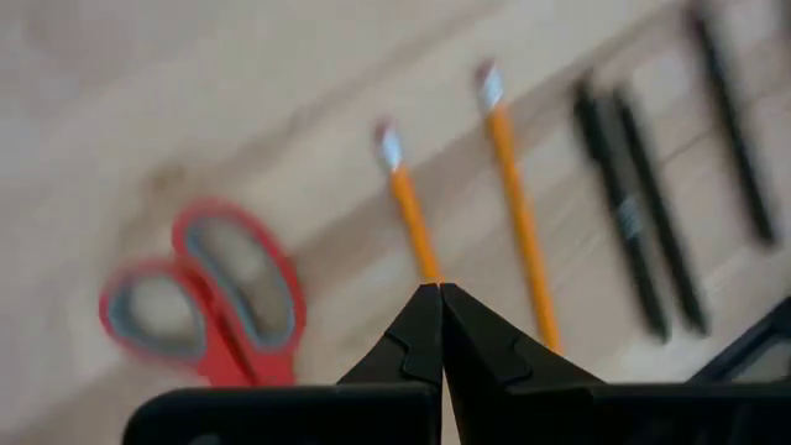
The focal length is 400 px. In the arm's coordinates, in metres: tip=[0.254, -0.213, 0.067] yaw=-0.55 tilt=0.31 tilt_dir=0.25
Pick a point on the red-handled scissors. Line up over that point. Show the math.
Red-handled scissors: at (211, 297)
Going straight down, the gripper lands at: (383, 246)
Error right in the picture: about -0.076 m
Error up in the picture: about -0.018 m
Picture right, in the arm's axes = (cos(yaw), sin(yaw)) = (cos(-0.55), sin(-0.55)) = (0.853, -0.523)
Picture up, in the arm's axes = (-sin(yaw), cos(yaw)) = (0.523, 0.853)
Move = error right * picture right + error up * picture up = -0.076 * (0.853, -0.523) + (-0.018) * (0.523, 0.853) = (-0.074, 0.024) m
Target = tip + move = (0.254, -0.213) + (-0.074, 0.024) = (0.180, -0.189) m
Length of the move = sqrt((-0.074)^2 + 0.024^2) = 0.078 m
Lined up before the move (within 0.02 m)? 0.078 >= 0.02, so no
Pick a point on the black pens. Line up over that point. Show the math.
Black pens: at (630, 211)
Going straight down, the gripper lands at: (383, 246)
Error right in the picture: about 0.136 m
Error up in the picture: about 0.014 m
Picture right, in the arm's axes = (cos(yaw), sin(yaw)) = (cos(-0.55), sin(-0.55)) = (0.853, -0.523)
Picture up, in the arm's axes = (-sin(yaw), cos(yaw)) = (0.523, 0.853)
Move = error right * picture right + error up * picture up = 0.136 * (0.853, -0.523) + 0.014 * (0.523, 0.853) = (0.123, -0.059) m
Target = tip + move = (0.254, -0.213) + (0.123, -0.059) = (0.377, -0.272) m
Length of the move = sqrt(0.123^2 + (-0.059)^2) = 0.136 m
Lined up before the move (within 0.02 m)? 0.136 >= 0.02, so no
